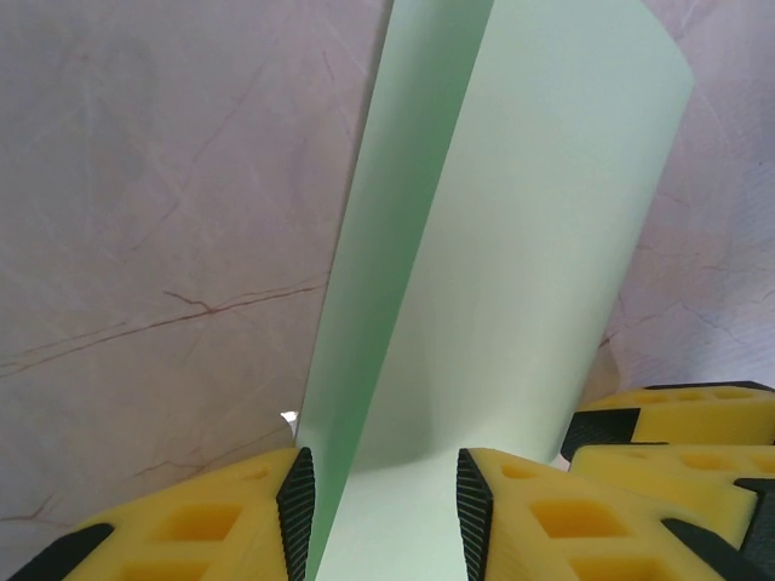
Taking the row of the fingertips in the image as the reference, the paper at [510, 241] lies above it.
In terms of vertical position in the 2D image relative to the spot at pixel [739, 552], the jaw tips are further up.
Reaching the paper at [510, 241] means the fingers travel 0.028 meters to the right, 0.036 meters up and 0.031 meters forward.
